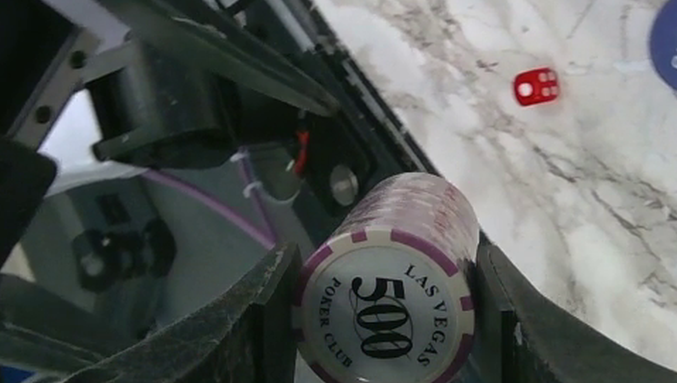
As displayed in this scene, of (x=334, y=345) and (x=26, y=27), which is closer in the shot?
(x=334, y=345)

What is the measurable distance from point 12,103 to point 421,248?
0.132m

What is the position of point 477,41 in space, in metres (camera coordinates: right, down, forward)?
(0.080, -0.086, 0.344)

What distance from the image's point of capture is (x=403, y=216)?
5.46 inches

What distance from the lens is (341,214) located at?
0.470 m

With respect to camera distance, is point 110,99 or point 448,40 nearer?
point 448,40

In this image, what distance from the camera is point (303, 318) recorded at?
133 mm

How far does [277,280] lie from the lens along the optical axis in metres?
0.121

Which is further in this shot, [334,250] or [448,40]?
[448,40]

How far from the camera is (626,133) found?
0.283 m

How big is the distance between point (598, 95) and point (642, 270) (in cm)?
9.0

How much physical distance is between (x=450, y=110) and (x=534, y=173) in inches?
2.73

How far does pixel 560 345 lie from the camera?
8.1 centimetres

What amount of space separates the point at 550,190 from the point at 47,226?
0.617 metres

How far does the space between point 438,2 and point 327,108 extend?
22.0cm

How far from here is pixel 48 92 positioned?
193 millimetres

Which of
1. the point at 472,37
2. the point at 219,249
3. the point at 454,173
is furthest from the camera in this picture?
the point at 219,249

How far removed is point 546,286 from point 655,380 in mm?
289

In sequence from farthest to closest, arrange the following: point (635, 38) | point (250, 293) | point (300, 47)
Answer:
point (300, 47) → point (635, 38) → point (250, 293)

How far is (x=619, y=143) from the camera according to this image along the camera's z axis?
28.6 cm

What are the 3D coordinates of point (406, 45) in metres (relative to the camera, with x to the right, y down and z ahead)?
(0.044, -0.093, 0.389)

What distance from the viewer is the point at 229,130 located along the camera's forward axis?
414 millimetres

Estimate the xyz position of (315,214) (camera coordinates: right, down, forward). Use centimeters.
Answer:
(-1.6, 1.8, 49.8)
